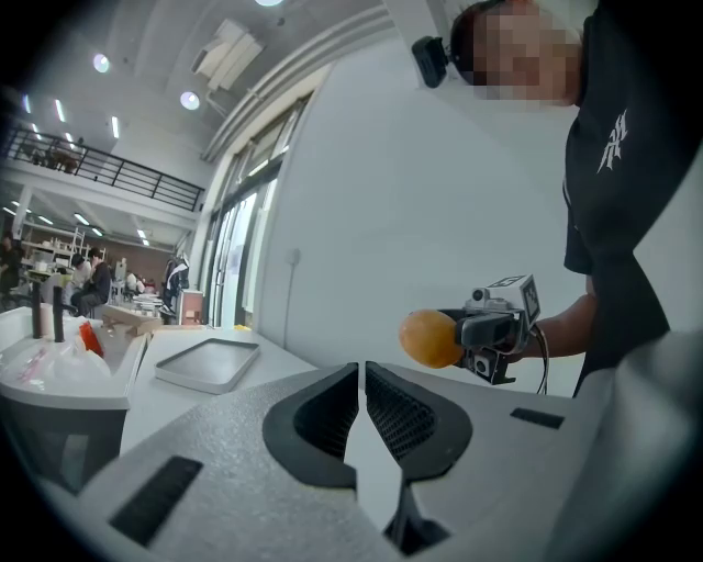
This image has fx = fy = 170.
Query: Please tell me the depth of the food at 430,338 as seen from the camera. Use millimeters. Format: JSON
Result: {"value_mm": 155}
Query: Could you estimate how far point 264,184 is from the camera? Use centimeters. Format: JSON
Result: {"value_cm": 199.3}
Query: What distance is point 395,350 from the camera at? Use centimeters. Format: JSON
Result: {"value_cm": 59.6}
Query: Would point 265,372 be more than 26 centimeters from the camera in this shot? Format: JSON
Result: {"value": true}
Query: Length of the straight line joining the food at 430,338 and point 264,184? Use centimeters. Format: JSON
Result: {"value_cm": 268.8}
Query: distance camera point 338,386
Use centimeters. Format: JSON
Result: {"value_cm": 8.0}
